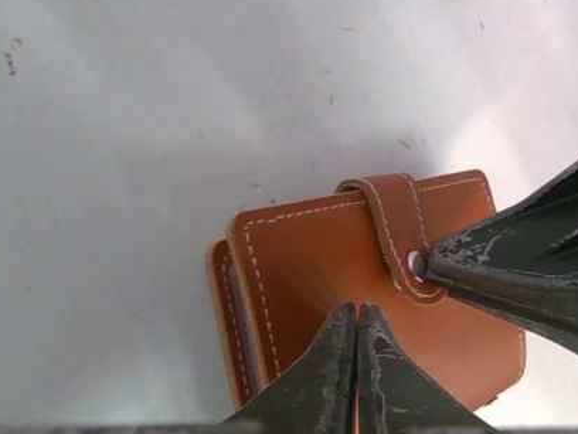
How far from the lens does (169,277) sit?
0.148m

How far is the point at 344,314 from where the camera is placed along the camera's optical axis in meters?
0.133

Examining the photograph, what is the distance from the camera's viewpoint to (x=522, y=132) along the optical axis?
25.1cm

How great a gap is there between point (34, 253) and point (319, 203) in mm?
65

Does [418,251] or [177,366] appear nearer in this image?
[177,366]

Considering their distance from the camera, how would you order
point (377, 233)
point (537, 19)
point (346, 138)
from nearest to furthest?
point (377, 233) → point (346, 138) → point (537, 19)

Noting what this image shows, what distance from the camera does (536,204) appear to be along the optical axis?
0.155 m

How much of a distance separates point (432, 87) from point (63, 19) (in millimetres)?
127

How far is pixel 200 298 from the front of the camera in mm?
153

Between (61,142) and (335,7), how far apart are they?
97 mm

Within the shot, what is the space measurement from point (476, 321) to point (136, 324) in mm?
104

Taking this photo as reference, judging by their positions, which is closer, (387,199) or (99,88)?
(99,88)

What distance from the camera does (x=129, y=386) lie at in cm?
13.9

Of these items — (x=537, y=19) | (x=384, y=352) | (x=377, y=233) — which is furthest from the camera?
(x=537, y=19)

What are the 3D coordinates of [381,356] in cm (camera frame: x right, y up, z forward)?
(1.6, -2.4, 10.3)

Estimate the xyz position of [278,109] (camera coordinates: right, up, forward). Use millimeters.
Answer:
(-2, 30, 175)

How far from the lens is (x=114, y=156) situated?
14.4 centimetres

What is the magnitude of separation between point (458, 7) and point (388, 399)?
19.1 centimetres

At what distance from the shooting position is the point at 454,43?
9.03 inches

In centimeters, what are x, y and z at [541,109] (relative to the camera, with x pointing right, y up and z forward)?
(11.4, 4.8, 26.3)

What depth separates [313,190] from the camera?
0.178m

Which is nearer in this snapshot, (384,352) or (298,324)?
(384,352)

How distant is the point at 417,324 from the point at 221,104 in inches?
3.17
